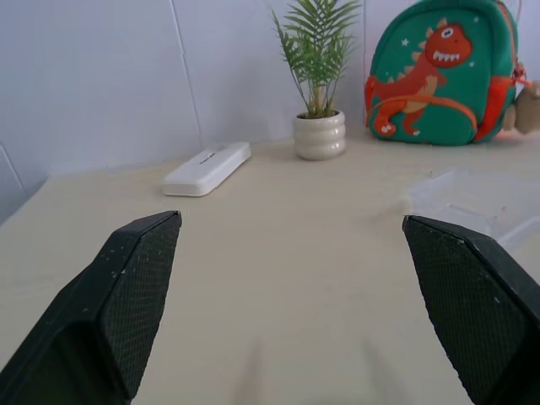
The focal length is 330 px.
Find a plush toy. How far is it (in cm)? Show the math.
Pixel: (521, 116)
Edges: (521, 90), (521, 133)
Apparent size = 133 - 90 = 43 px
True size ≈ 7.1 cm
Distance = focal length * true size / apparent size = 330 * 7.1 / 43 = 54.5 cm
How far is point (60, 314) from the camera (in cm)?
5.8
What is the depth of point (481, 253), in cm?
7.1
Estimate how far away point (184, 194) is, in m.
0.538
